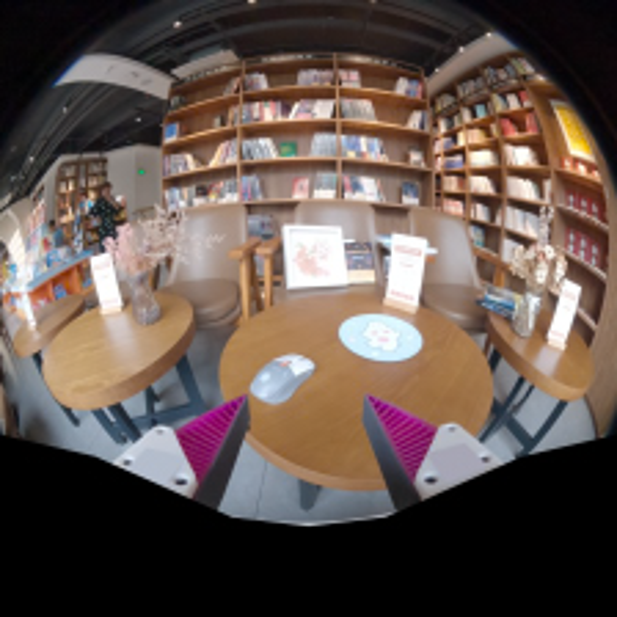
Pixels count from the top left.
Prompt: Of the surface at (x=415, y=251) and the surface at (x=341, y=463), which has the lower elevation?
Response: The surface at (x=341, y=463).

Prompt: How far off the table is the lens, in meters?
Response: 0.300 meters.

